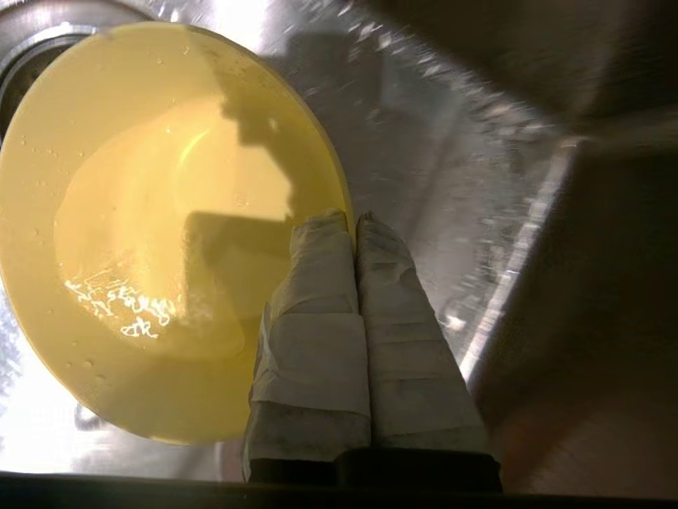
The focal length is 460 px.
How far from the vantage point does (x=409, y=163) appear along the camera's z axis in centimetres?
24.9

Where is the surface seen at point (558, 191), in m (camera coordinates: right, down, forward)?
(0.126, -0.036, 0.269)

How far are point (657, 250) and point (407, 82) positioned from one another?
142 mm

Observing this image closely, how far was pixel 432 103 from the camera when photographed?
0.811 feet

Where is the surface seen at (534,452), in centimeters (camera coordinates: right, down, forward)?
(9.6, 9.8, 23.0)

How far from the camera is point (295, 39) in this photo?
223 mm

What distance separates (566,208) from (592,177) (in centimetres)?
2.1

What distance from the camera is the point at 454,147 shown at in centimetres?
25.4

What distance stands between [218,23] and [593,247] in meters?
0.218

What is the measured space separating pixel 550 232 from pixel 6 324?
29.1 centimetres

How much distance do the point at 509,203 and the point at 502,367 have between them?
0.092 m

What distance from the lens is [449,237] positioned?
258mm

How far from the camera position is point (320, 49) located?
227mm

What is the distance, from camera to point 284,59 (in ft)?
0.732

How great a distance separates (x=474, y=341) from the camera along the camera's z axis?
0.270 meters

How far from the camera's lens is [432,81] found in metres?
0.245

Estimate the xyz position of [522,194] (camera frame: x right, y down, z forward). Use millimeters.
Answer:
(104, -34, 267)

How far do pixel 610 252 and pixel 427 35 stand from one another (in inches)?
5.63
